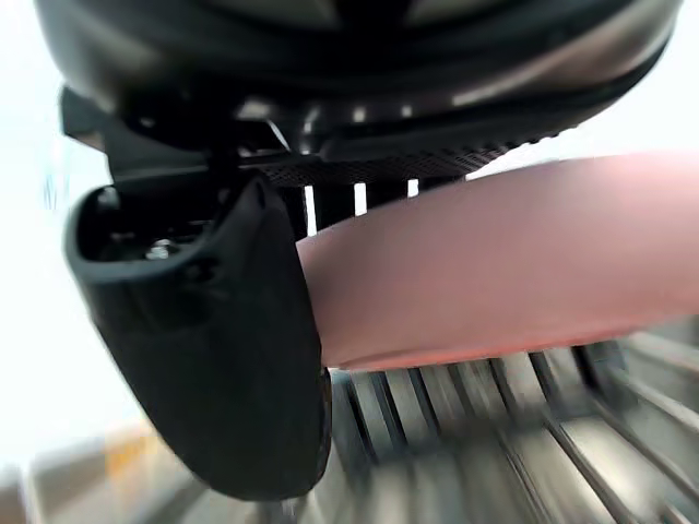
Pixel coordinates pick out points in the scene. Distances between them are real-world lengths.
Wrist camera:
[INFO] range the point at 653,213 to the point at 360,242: 65 mm
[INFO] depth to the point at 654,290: 73 mm
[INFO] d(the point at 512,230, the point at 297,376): 56 mm
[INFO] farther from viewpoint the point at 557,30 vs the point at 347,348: the point at 347,348
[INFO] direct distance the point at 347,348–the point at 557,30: 68 mm
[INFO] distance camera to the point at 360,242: 78 mm
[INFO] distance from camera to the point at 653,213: 71 mm
